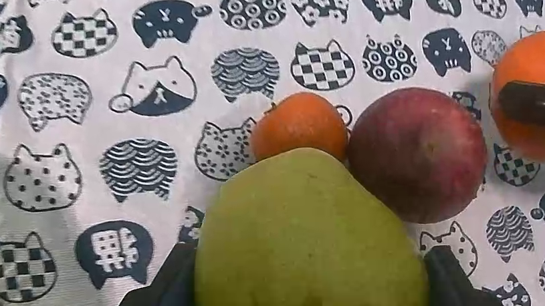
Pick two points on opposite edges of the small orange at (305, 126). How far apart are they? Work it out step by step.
True span ≈ 4.4 cm
Edge pixels: (254, 127), (345, 126)
Apparent span = √((345 − 254)² + (127 − 126)²) = 91 px
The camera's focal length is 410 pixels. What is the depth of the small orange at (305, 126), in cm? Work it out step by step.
Depth = focal length × true span / apparent span = 410 × 4.4 / 91 = 19.8 cm
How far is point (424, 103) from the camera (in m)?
0.19
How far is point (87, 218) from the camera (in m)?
0.18
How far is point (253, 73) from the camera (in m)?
0.24
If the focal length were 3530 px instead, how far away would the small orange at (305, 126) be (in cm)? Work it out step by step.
Depth = focal length × true span / apparent span = 3530 × 4.4 / 91 = 170.7 cm
